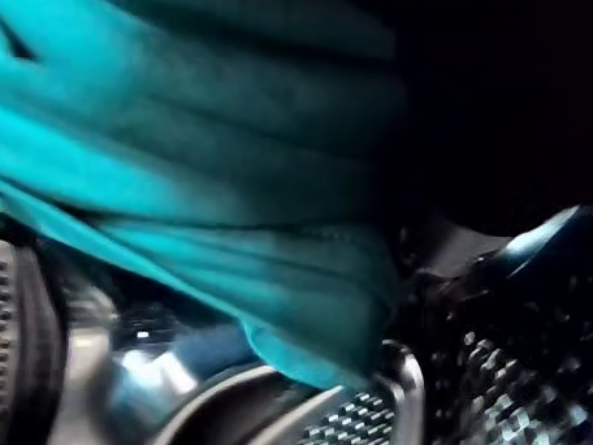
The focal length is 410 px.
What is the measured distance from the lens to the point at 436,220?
8.5cm

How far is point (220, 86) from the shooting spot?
64mm

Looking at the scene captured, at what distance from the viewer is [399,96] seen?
6.8 centimetres

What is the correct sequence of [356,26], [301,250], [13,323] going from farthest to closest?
[13,323]
[301,250]
[356,26]

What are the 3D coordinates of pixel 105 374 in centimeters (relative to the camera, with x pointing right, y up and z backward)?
(-6.2, -5.0, -13.5)

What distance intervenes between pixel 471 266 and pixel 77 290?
117 mm

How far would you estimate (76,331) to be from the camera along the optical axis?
0.434 feet

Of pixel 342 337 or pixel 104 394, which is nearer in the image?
pixel 342 337

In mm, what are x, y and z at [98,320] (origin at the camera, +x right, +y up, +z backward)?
(-65, -33, -136)

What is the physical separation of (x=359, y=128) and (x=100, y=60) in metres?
0.042

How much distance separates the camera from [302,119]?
2.67 inches

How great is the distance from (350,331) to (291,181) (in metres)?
0.033

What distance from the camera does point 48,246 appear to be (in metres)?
0.123

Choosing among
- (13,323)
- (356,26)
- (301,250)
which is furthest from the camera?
(13,323)

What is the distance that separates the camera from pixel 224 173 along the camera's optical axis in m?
0.072

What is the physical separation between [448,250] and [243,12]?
62 millimetres

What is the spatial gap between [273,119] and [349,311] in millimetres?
40

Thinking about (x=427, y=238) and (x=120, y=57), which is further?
(x=427, y=238)

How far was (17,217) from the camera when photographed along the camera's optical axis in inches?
3.36

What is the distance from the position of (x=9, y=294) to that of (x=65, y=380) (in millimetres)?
40

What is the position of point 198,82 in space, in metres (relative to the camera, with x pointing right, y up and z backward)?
(-0.015, 0.022, -0.064)

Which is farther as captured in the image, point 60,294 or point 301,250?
point 60,294

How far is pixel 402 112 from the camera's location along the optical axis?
0.070m
